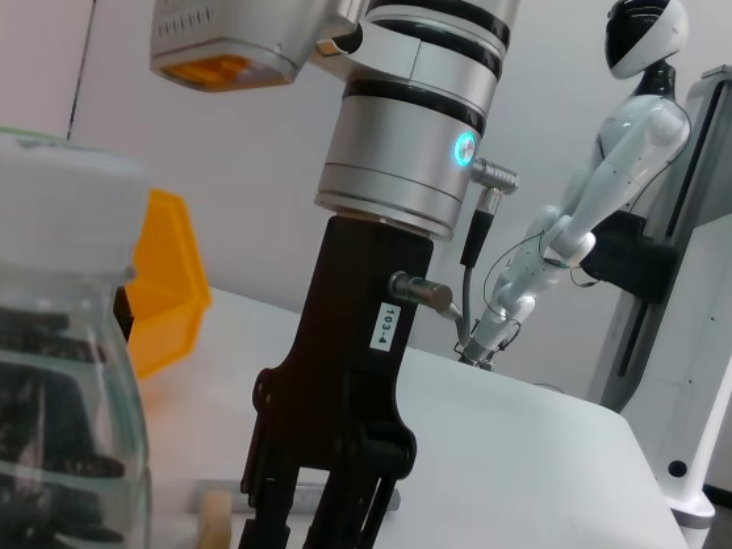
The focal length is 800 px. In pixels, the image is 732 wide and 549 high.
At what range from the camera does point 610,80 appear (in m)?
2.406

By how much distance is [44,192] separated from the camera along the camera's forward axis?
11.7 centimetres

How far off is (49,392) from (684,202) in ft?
6.596

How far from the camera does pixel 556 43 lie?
2.422 metres

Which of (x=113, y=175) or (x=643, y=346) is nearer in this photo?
(x=113, y=175)

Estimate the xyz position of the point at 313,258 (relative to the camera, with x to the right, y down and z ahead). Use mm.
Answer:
(-54, -17, 813)

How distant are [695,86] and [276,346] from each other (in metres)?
1.727

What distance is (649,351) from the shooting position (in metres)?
1.979

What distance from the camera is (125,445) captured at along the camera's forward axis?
142 millimetres

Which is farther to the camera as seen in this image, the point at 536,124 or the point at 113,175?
the point at 536,124

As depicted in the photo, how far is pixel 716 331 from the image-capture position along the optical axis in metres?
1.910

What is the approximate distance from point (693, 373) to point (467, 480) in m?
1.609

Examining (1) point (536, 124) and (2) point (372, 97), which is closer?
(2) point (372, 97)

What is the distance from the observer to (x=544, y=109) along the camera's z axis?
8.032 feet

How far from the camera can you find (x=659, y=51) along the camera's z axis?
1.927m

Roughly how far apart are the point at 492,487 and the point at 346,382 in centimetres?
21.9

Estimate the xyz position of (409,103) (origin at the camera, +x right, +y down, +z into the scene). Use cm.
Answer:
(1.7, -6.7, 31.4)

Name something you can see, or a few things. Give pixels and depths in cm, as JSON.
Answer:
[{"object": "beige eraser", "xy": [214, 531], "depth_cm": 32.9}]
